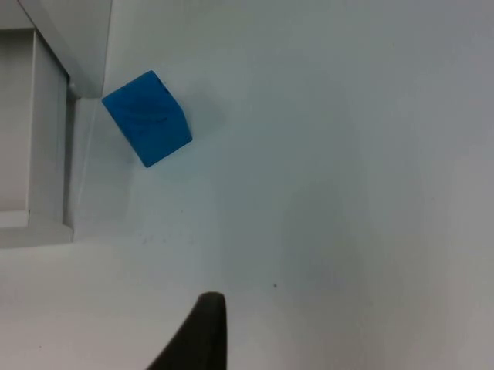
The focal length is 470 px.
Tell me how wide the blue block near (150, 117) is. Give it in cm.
Around 4.9cm

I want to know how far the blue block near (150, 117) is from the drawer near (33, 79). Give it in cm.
Around 8.9cm

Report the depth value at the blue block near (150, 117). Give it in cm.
Around 37.7cm

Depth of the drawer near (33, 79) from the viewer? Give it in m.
Around 0.357m

